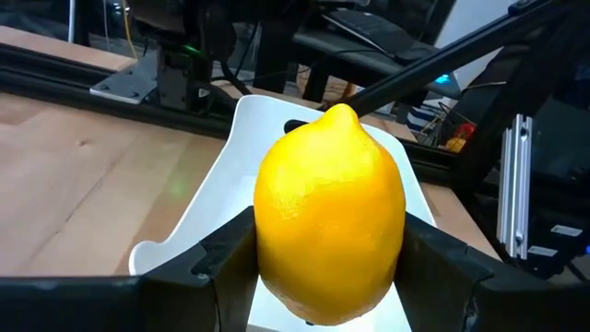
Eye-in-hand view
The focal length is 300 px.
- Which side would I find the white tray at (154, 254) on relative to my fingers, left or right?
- left
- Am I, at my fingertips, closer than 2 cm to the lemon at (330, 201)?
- nope
